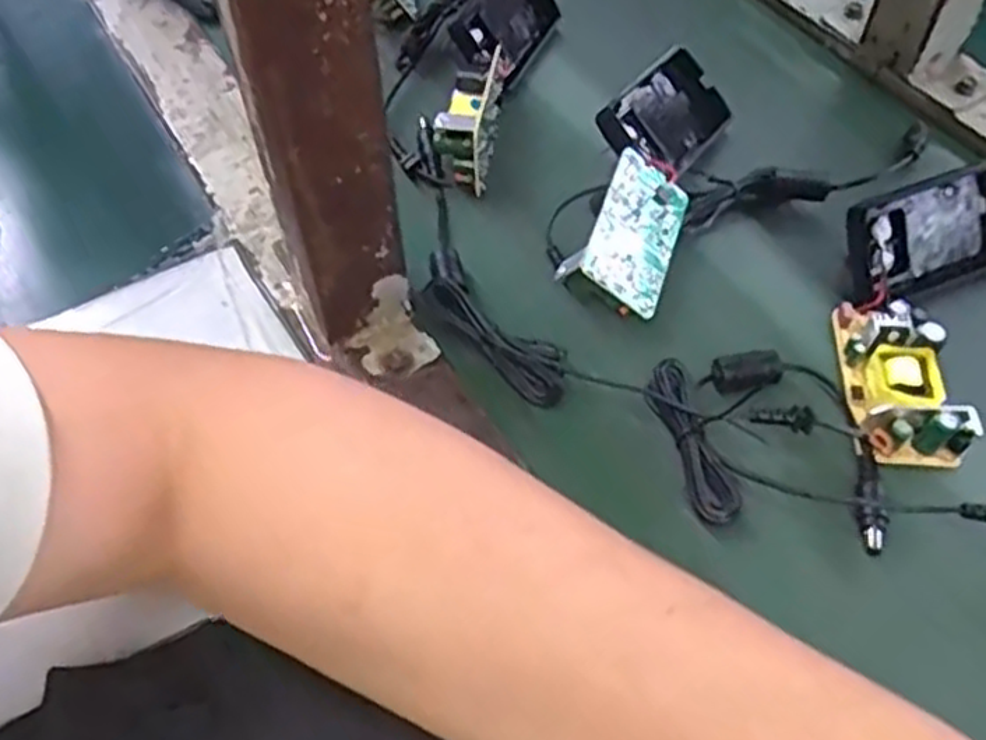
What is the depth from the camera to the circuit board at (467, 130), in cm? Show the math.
Edge pixels: (498, 44), (473, 195)
Real span parallel to the image plane ≈ 7.6 cm
Span in pixels = √((498 − 473)² + (195 − 44)²) = 153 px
Focal length ≈ 910 px
Depth = focal length × real span / span in pixels = 910 × 7.6 / 153 = 45.2 cm
